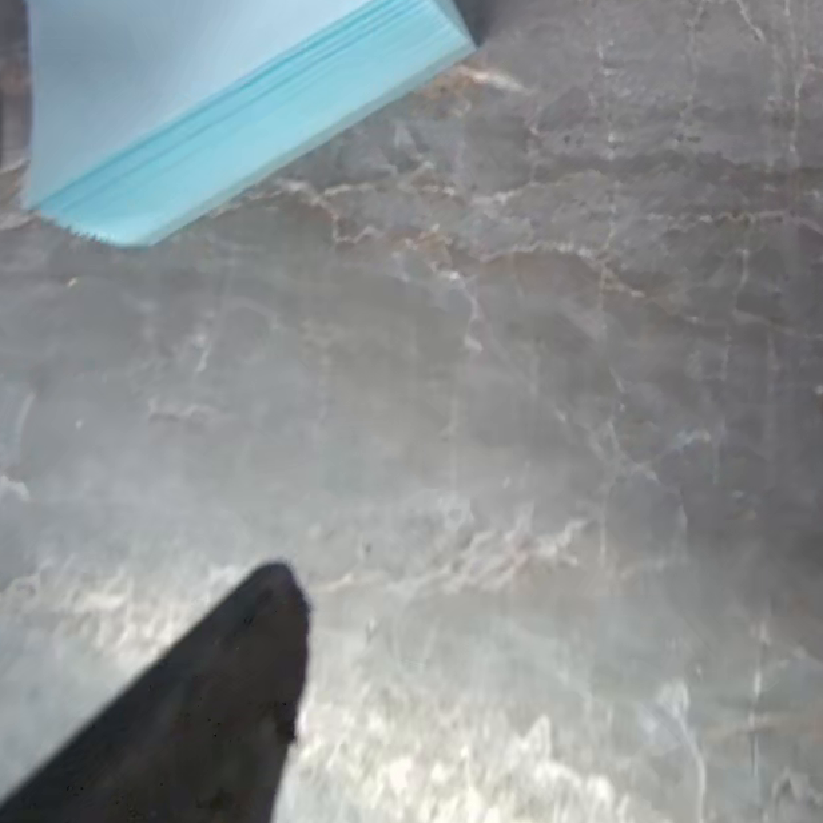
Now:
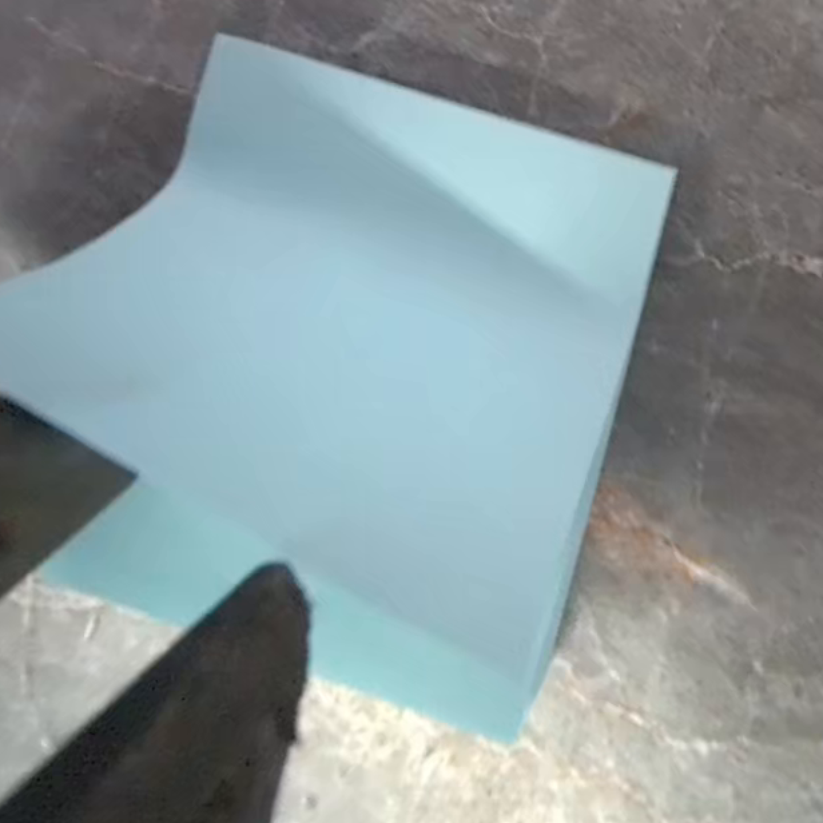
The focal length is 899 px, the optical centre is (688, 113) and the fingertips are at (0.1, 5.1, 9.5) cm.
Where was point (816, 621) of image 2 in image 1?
[573, 88]
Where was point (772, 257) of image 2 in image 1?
out of view
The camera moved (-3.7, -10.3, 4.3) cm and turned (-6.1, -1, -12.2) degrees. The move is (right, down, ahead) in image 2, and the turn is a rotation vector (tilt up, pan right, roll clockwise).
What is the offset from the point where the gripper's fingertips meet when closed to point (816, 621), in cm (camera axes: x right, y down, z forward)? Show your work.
Match in image 1: (573, 88)
Lens distortion: small
Corrected for the turn = (573, 88) rotated by (6.1, 1, 12.2) degrees = (606, -30)
Disparity in y = -30 - 621 = -651 px
Pixels from centre = -30 - 113 = -143 px
Depth = (focal length × move down - pixels from centre × move ahead) / disparity = (899 × (-10.3) - (-143) × 4.3) / (-651) = (-9259.7 - (-614.9)) / (-651) = -8644.8 / (-651) = 13.3 cm
Right of the camera ≈ 1.9 cm
Down from the camera ≈ 7.0 cm
Offset = (right, down, depth) - fingertips = (1.9, 7.0, 13.3) - (0.1, 5.1, 9.5) = (1.8, 1.9, 3.8) cm
Between the fingers? no
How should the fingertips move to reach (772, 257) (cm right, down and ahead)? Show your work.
Match in image 1: out of view, so can't triangulate
Estimated depth ≈ 14.7 cm
Right of the camera ≈ 1.4 cm
Down from the camera ≈ 2.2 cm
Offset = (right, down, depth) - fingertips = (1.4, 2.2, 14.7) - (0.1, 5.1, 9.5) = (1.3, -2.9, 5.2) cm
Between the fingers? no
